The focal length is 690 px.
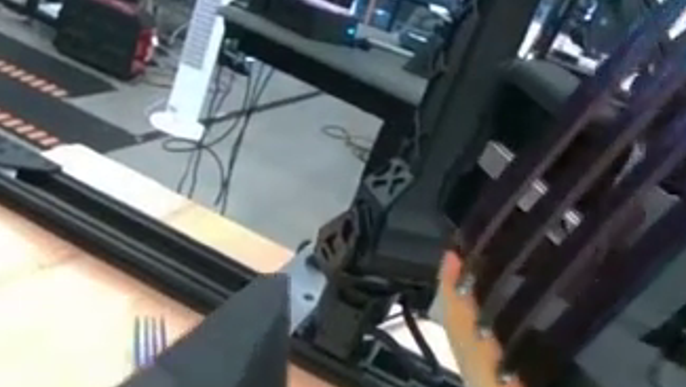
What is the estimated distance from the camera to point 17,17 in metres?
4.276

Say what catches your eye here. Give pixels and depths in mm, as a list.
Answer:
- tines [651, 166]: 81 mm

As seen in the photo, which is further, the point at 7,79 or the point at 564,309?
the point at 7,79

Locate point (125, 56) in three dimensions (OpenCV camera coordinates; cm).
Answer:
(-126.1, -79.5, 393.3)

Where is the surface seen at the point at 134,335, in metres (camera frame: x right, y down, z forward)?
(-0.156, 0.105, 0.507)

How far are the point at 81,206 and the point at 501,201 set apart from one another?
606 mm

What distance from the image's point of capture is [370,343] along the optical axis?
55.5cm

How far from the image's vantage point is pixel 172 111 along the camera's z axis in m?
3.426

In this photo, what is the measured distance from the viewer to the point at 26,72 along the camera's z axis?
348.1 cm

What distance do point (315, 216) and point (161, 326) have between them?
2.415m

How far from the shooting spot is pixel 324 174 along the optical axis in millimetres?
3465

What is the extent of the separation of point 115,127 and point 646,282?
3.321 m

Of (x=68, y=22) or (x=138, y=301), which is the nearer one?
(x=138, y=301)

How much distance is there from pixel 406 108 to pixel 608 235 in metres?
0.951

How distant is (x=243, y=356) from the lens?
76mm

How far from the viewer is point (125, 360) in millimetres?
478

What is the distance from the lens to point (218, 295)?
57.2cm

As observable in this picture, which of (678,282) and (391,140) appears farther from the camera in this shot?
(391,140)
